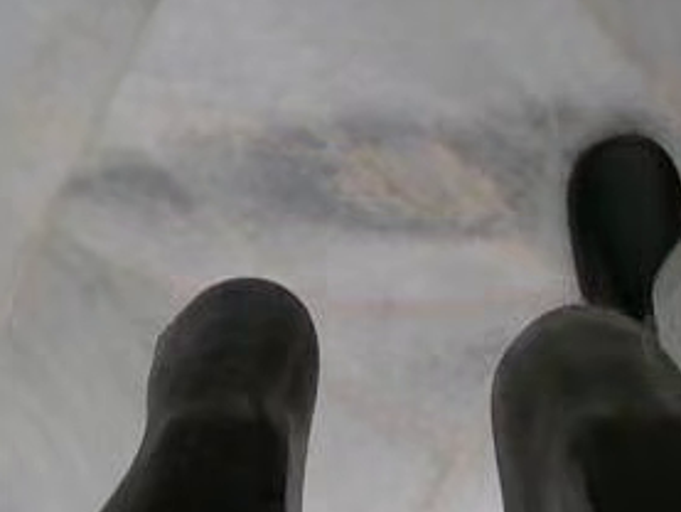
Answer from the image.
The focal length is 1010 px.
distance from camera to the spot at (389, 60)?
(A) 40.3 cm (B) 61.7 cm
B
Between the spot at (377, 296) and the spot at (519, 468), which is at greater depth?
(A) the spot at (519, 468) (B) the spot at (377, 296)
B
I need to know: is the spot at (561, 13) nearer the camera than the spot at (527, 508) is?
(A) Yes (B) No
B
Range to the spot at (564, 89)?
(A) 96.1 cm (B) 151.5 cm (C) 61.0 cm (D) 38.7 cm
C
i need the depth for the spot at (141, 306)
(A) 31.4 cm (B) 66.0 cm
B
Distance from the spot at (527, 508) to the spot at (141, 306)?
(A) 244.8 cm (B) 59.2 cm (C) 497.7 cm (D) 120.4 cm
B
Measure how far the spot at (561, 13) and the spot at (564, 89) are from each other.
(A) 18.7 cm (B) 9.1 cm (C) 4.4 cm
C
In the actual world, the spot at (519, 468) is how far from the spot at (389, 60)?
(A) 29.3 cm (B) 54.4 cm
B
